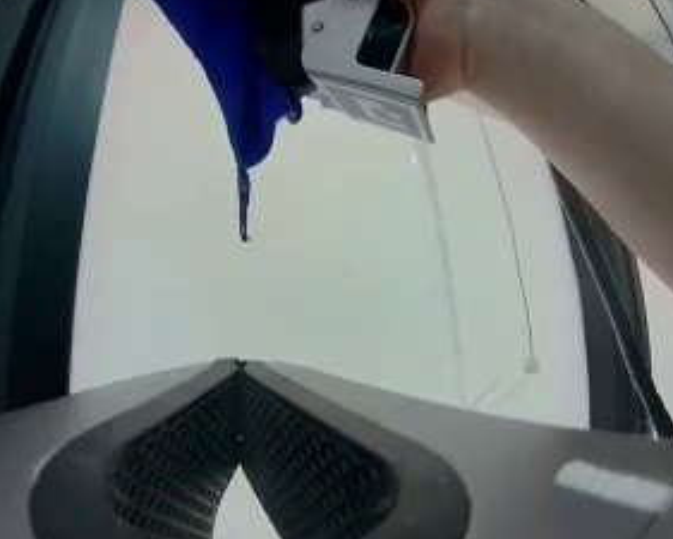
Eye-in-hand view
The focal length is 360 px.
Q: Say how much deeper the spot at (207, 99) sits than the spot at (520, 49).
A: ~188 millimetres
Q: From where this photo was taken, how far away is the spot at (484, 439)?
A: ~79 millimetres
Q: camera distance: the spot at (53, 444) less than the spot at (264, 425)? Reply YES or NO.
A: YES
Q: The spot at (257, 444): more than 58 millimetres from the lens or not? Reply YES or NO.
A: YES
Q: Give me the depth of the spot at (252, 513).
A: ~284 millimetres
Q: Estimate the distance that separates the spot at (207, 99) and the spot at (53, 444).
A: ~340 millimetres
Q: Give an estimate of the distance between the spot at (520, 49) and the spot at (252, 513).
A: ~359 millimetres
